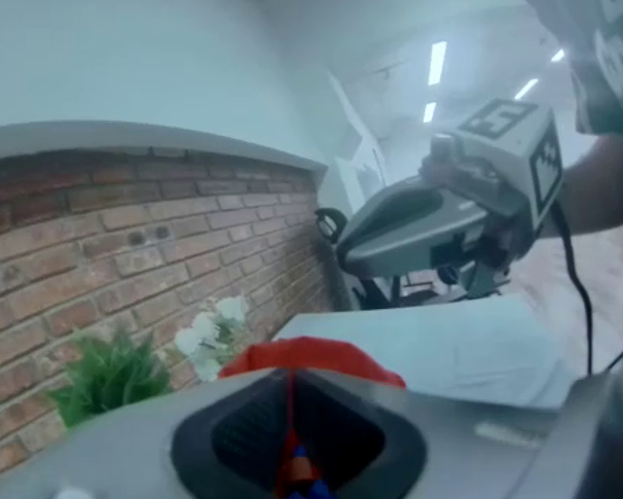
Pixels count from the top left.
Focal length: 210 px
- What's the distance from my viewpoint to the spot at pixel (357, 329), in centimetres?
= 63.8
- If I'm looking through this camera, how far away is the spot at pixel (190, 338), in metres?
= 0.313
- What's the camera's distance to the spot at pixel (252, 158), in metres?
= 0.878
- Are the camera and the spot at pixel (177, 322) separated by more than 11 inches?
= yep
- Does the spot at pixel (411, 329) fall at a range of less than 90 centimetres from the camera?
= yep
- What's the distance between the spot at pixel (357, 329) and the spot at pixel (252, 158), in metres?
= 0.814
